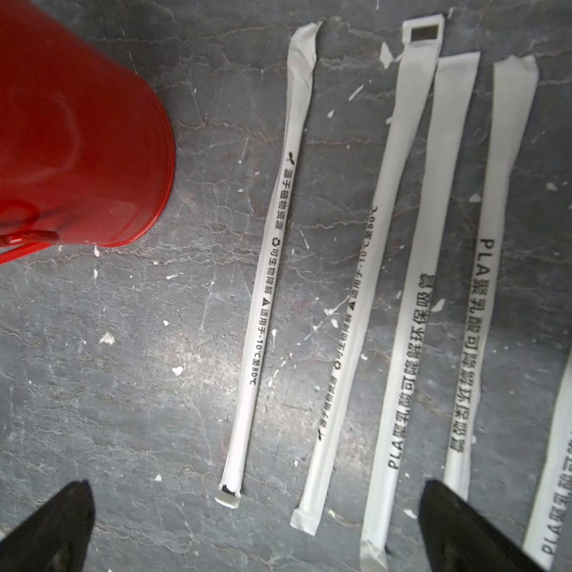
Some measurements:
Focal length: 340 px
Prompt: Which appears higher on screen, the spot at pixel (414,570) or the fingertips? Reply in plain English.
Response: In the picture, the fingertips appear higher than the spot at pixel (414,570).

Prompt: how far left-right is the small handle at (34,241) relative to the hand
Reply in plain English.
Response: It comes to 8.3 cm to the left.

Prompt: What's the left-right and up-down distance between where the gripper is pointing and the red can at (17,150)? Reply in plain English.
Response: That's 7.6 cm to the left and 8.1 cm up.

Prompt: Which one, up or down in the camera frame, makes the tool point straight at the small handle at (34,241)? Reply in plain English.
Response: Up in the wrist-cam view.

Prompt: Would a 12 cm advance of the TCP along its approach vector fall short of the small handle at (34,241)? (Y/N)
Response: N

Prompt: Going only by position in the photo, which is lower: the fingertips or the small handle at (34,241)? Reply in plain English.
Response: The fingertips are lower in the photo.

